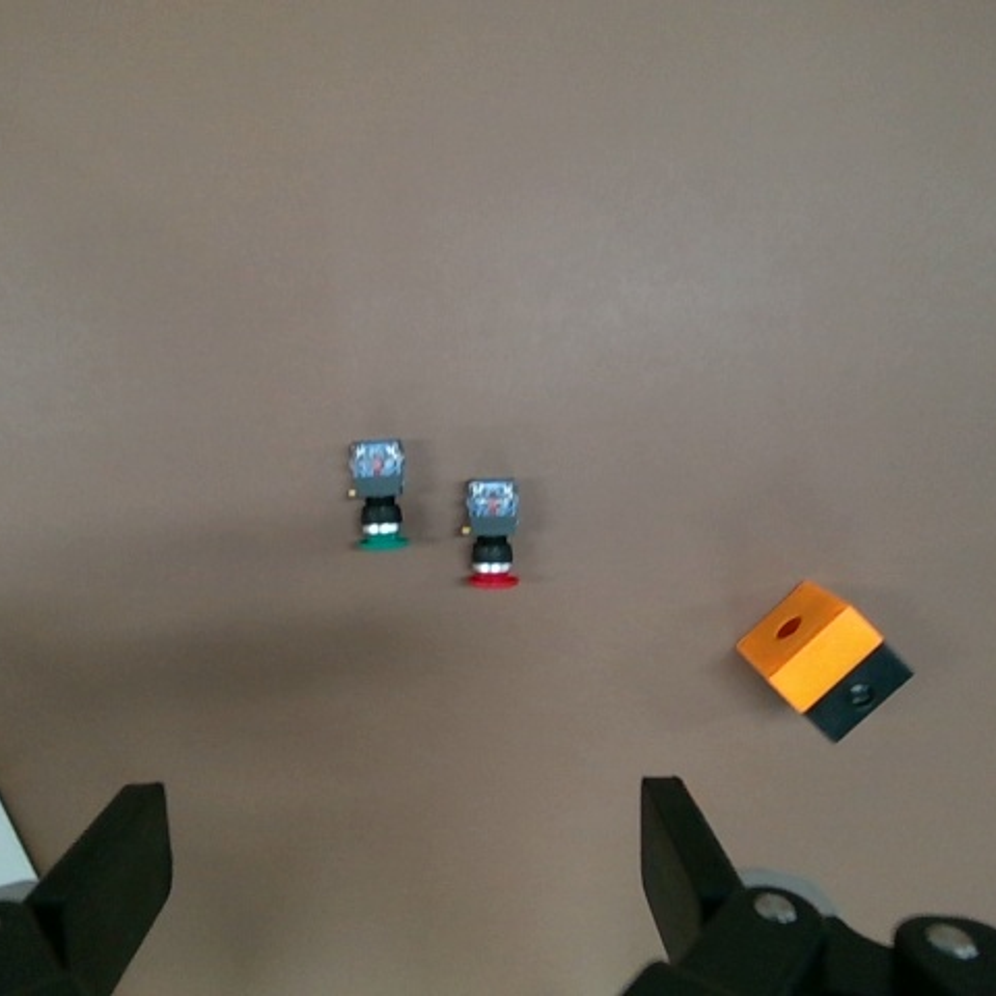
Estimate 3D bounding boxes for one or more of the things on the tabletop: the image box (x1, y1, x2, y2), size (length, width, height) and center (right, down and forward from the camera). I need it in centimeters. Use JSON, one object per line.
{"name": "orange and black block", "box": [737, 581, 911, 743], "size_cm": [7.3, 7.3, 7.8], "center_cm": [22.0, 10.8, 56.8]}
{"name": "small robot figurine", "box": [349, 440, 409, 550], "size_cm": [7.5, 3.5, 2.6], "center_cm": [-8.5, -0.3, 57.8]}

